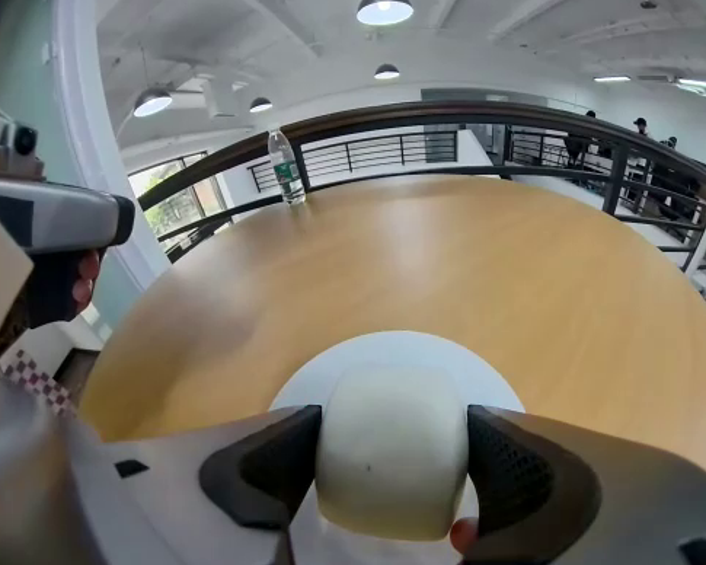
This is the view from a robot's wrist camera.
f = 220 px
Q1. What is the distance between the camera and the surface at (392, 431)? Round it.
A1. 6 centimetres

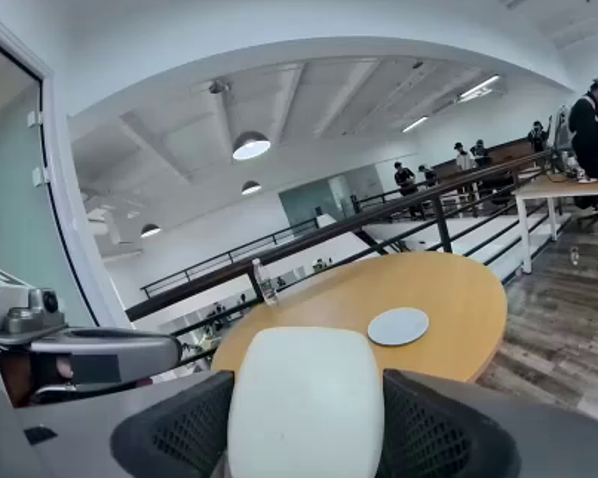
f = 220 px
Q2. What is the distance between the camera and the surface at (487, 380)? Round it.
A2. 81 centimetres

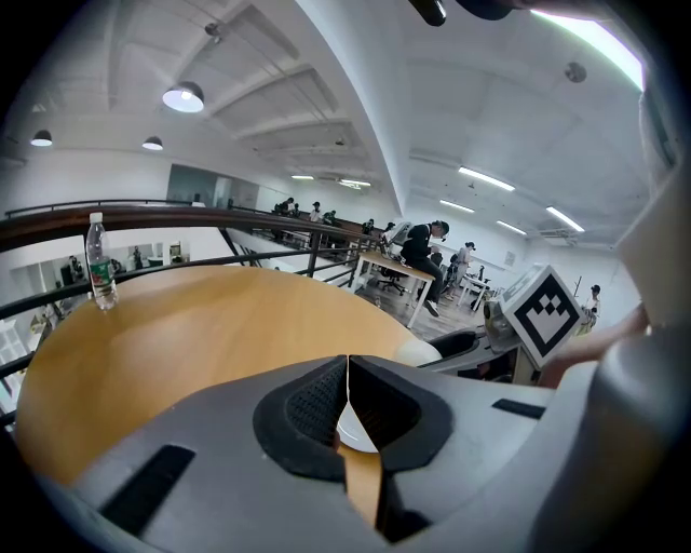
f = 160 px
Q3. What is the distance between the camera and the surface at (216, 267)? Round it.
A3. 58 centimetres

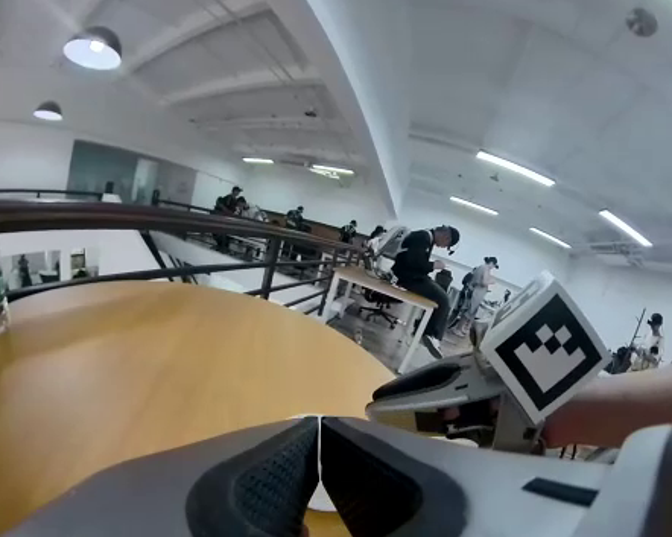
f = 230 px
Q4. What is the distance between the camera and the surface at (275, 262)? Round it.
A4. 144 centimetres

